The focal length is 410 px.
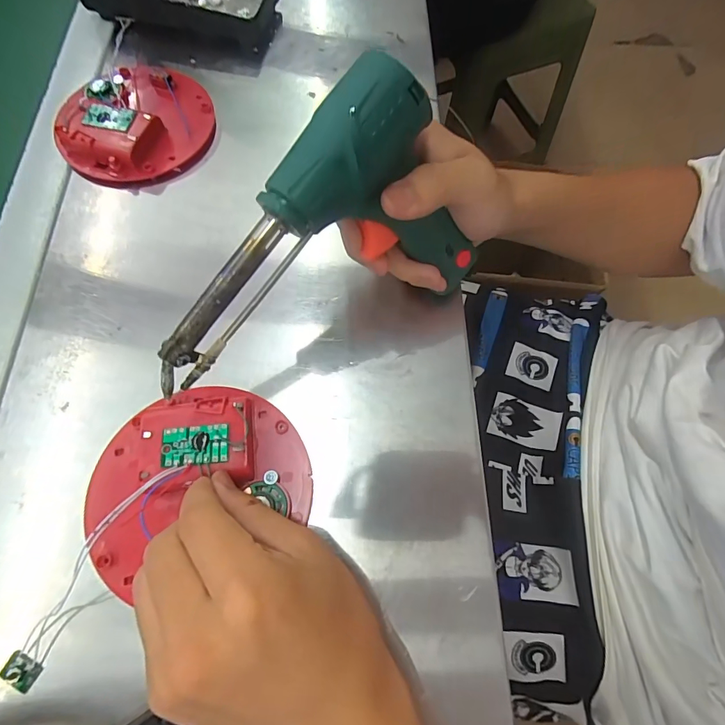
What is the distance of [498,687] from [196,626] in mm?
199

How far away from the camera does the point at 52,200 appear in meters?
0.327

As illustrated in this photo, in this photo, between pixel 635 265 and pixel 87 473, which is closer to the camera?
pixel 87 473

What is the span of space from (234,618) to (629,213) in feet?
1.210

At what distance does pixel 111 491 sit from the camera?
0.239 metres

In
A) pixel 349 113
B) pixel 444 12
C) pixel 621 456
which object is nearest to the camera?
pixel 349 113

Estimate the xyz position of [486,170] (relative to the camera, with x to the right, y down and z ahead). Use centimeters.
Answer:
(6.9, -10.6, 22.6)

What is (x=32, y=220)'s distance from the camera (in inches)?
12.56

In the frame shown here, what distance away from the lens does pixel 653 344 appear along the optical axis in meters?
0.379

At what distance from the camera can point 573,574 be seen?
32.5 cm

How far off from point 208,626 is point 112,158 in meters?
0.327

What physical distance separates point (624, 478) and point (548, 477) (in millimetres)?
60

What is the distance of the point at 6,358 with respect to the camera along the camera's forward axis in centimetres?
27.3

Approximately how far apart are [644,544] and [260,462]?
273 mm

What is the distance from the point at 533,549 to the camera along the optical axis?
1.126 feet

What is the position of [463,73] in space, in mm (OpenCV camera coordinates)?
(251, -715, 1016)

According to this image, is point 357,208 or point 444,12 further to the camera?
point 444,12

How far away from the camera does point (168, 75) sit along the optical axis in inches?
13.89

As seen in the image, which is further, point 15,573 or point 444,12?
point 444,12

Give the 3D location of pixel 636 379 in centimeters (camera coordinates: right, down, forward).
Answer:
(23.5, 1.5, 34.9)

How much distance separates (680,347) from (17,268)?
0.528m

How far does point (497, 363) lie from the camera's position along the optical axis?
1.350 feet

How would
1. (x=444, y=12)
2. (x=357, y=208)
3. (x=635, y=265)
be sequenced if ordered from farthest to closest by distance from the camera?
(x=444, y=12)
(x=635, y=265)
(x=357, y=208)
